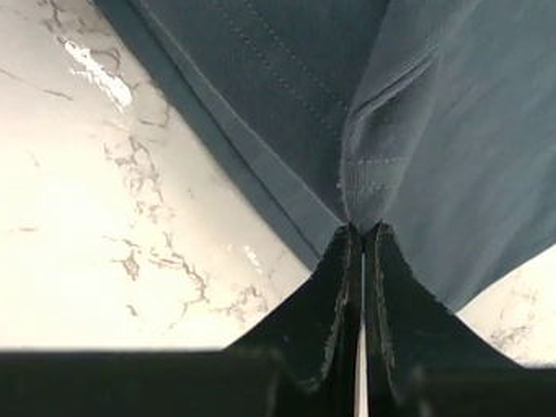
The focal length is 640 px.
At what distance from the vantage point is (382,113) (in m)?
0.164

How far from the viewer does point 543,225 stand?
12.52 inches

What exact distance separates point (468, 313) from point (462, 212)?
3.02 inches

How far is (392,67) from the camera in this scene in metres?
0.166

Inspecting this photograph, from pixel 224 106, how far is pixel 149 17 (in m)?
0.041

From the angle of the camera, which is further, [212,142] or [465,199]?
[465,199]

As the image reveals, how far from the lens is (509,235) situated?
314 millimetres

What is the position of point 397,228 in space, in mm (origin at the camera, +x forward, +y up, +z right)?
(283, -9, 53)

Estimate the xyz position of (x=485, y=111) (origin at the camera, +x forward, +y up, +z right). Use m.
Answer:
(0.263, 0.041, 0.088)

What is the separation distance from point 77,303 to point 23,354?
0.222 meters

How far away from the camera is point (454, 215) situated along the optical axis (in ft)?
0.959

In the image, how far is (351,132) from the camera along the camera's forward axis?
6.31 inches

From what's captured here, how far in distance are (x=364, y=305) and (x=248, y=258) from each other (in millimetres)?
166

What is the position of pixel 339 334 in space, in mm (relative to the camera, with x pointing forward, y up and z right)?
(87, -17, 9)

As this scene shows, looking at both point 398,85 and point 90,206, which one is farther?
point 90,206

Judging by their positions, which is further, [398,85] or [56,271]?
[56,271]

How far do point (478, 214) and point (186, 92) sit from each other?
0.157m

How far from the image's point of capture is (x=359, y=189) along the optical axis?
6.11 inches

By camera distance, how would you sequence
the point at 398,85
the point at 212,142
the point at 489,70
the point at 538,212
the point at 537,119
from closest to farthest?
the point at 398,85
the point at 212,142
the point at 489,70
the point at 537,119
the point at 538,212

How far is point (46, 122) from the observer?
206 mm

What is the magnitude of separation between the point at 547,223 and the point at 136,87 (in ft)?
0.719

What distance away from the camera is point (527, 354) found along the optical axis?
0.391 meters

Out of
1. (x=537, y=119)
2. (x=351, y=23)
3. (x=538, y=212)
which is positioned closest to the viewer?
(x=351, y=23)
